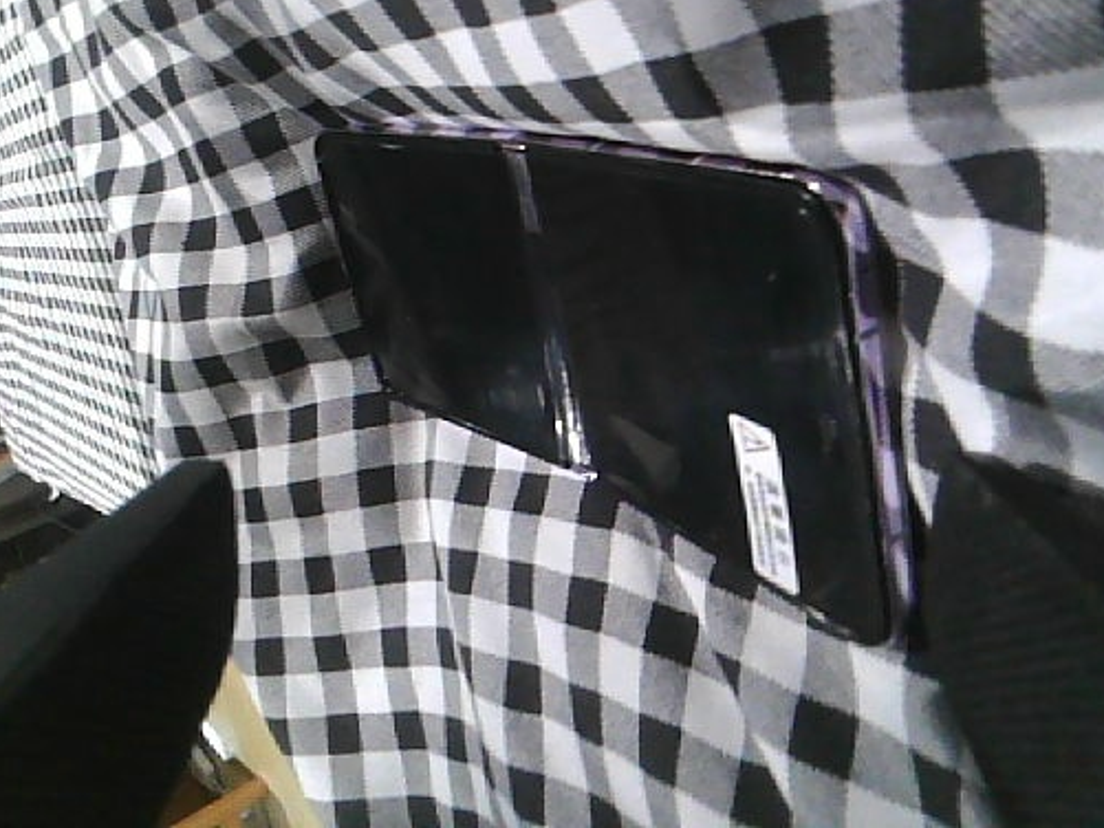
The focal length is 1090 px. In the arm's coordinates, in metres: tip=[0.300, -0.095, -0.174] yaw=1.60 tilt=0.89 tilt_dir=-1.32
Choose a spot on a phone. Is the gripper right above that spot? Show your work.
Phone: at (609, 353)
Going straight down, the gripper lands at: (841, 383)
Gap right in the image: about -0.048 m
Gap up in the image: about -0.025 m (measured parallel to the ground, though from here the point appears above the landing spot)
Image right, in the arm's axes = (cos(yaw), sin(yaw)) = (cos(1.60), sin(1.60)) = (-0.029, 1.000)
Image up, in the arm's axes = (-sin(yaw), cos(yaw)) = (-1.000, -0.029)
Move = gap right * image right + gap up * image up = -0.048 * (-0.029, 1.000) + (-0.025) * (-1.000, -0.029) = (0.026, -0.047) m
New position = tip + move = (0.300, -0.095) + (0.026, -0.047) = (0.326, -0.142) m
Length of the move = sqrt(0.026^2 + (-0.047)^2) = 0.054 m
Lined up (within 0.02 m)? 0.054 >= 0.02, so no
